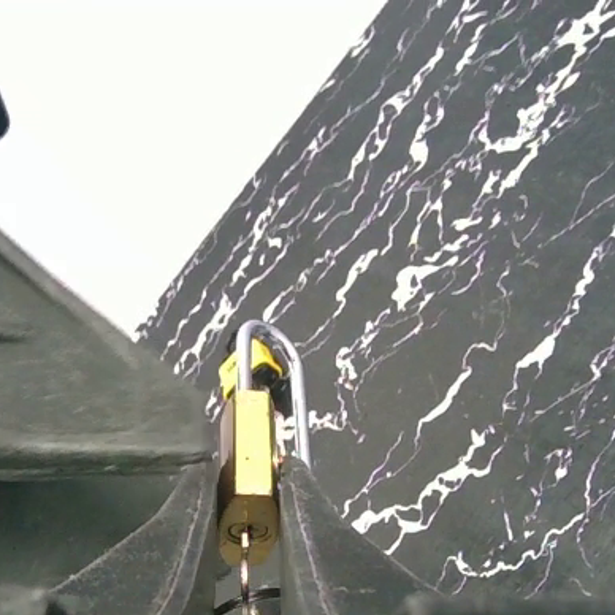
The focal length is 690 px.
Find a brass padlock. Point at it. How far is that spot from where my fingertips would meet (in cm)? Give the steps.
Where the fingertips would meet: pixel (221, 469), depth ≈ 14.9 cm
Brass padlock: pixel (249, 511), depth ≈ 13.1 cm
Ahead = object depth − fingertip depth = 13.1 − 14.9 = -1.8 cm
Right of the fingertips ≈ 0.6 cm
Down from the fingertips ≈ 0.6 cm
Straight-line distance = √(ahead² + right² + down²) = √((-1.8)² + 0.6² + 0.6²) = 2.0 cm
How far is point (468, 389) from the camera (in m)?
0.468
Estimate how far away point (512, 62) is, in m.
0.584
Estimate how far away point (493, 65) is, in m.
0.596
